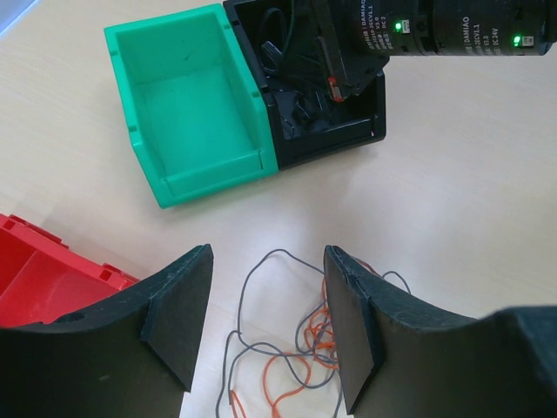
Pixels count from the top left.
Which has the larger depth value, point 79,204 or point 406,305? point 79,204
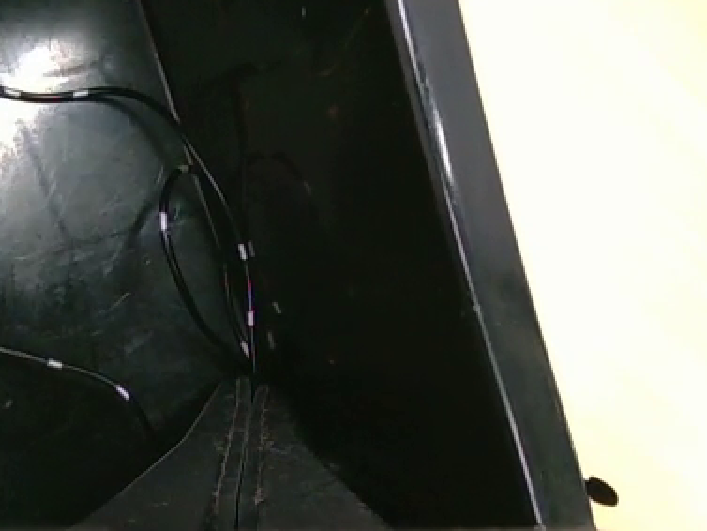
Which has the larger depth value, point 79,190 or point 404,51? point 79,190
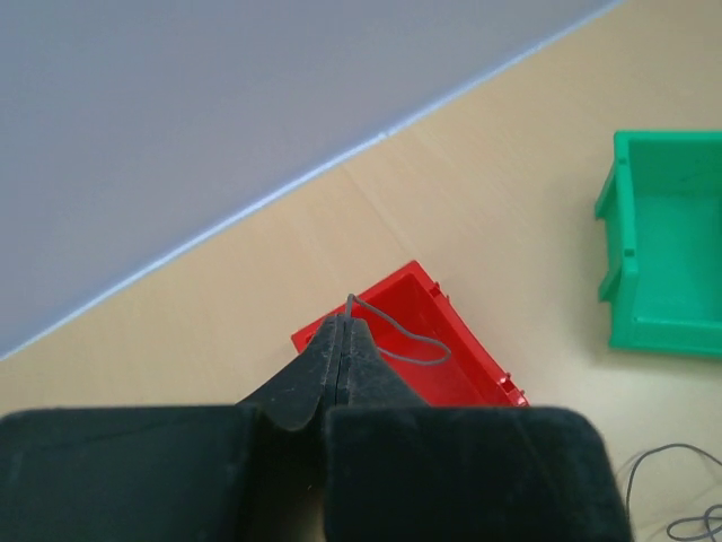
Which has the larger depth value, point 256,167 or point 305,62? point 256,167
